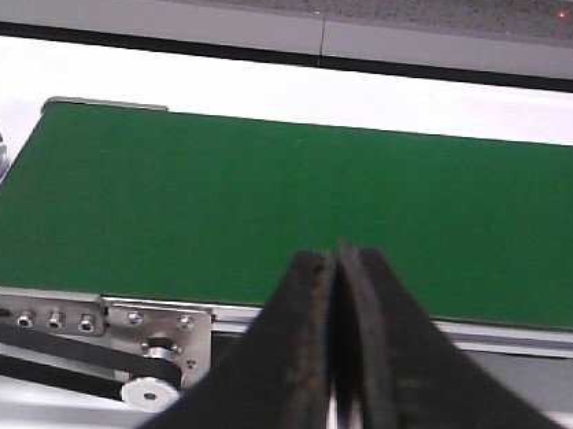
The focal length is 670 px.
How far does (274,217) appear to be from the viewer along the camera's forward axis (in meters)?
0.379

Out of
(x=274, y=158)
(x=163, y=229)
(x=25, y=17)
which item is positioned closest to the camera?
(x=163, y=229)

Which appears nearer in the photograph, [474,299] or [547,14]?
[474,299]

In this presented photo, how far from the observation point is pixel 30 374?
13.60 inches

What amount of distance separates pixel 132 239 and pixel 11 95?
0.864 ft

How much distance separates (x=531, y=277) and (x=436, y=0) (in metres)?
0.291

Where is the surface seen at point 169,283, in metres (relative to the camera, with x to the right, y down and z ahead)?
(-0.058, 0.033, 0.344)

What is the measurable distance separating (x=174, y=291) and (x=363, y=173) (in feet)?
0.452

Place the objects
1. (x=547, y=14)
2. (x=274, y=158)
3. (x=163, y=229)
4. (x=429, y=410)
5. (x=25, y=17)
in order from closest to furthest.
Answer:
1. (x=429, y=410)
2. (x=163, y=229)
3. (x=274, y=158)
4. (x=547, y=14)
5. (x=25, y=17)

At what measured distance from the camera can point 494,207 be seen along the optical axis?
394 millimetres

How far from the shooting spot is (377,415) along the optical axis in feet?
0.239

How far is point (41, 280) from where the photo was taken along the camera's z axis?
1.119 feet

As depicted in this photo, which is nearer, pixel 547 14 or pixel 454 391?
pixel 454 391

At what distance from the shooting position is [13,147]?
512 millimetres

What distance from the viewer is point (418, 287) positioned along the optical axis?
350mm

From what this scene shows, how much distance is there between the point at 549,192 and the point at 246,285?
7.73 inches

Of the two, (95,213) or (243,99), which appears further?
(243,99)

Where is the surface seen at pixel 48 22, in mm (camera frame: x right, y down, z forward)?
(-217, -176, 619)

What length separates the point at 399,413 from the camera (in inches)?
2.76

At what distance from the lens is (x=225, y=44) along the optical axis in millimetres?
619

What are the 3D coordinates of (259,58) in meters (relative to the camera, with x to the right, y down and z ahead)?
(-0.026, -0.146, 0.622)

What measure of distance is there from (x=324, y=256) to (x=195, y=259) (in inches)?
9.69

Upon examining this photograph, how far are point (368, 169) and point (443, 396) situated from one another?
13.58 inches
